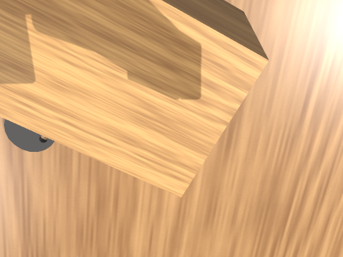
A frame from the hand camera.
The range from the camera to point x=325, y=58 is 9in.
The camera's distance to the block located at x=86, y=47 comes out to 6in.
The camera's distance to point x=132, y=256 comes out to 11in.
The depth of point x=280, y=175 is 10in.
